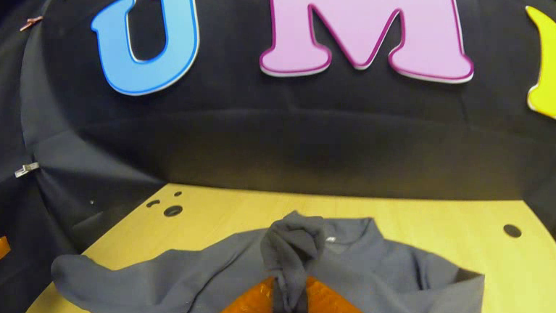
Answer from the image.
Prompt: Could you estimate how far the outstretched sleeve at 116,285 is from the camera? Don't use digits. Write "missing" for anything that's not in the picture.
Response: twenty-seven centimetres

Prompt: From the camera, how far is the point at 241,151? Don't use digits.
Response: fifty centimetres

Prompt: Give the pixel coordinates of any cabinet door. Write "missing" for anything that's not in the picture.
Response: missing

